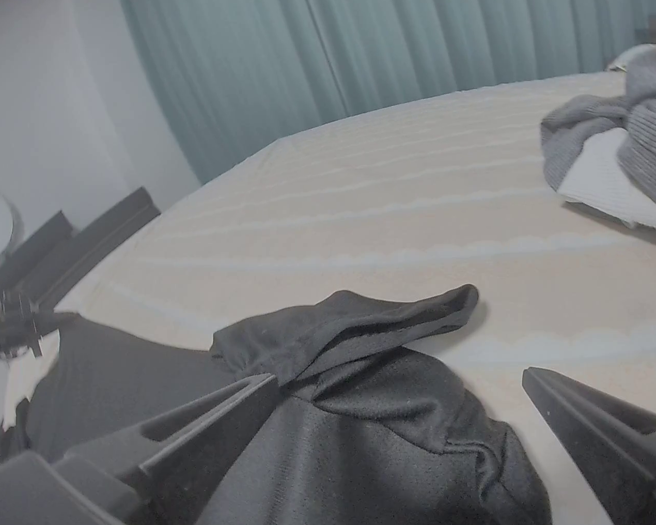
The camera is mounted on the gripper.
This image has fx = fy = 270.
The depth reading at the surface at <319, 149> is 66 cm.
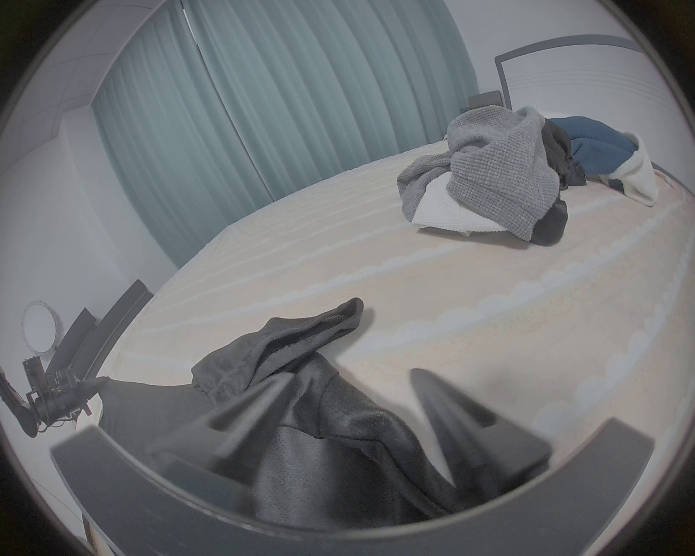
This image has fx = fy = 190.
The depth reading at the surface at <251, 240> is 50 cm.
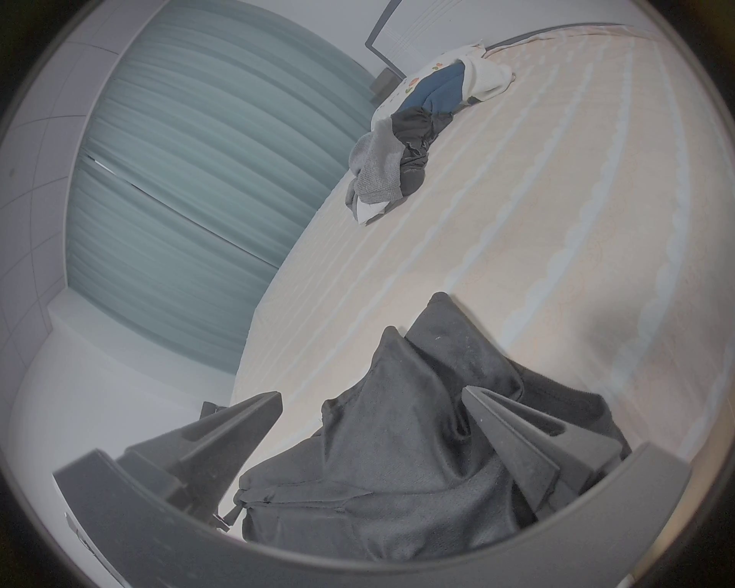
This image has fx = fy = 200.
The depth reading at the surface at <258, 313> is 119 cm.
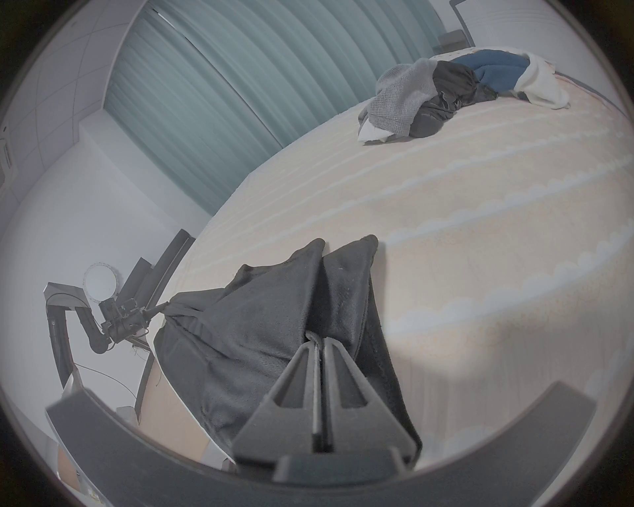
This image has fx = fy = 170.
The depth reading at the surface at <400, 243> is 14 cm.
